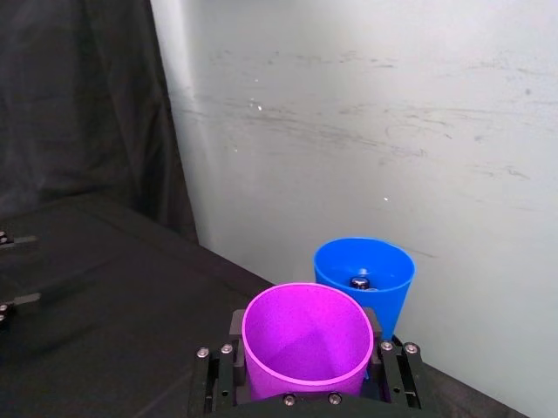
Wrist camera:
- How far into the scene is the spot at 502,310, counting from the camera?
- 586 millimeters
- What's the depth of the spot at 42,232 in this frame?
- 630 millimeters
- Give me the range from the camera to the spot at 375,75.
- 589 millimeters
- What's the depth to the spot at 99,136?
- 783 millimeters
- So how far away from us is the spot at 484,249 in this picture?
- 570 millimeters
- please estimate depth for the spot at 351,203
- 707 millimeters
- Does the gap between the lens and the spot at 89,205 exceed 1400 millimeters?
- no
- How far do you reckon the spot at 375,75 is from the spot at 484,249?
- 348 millimeters
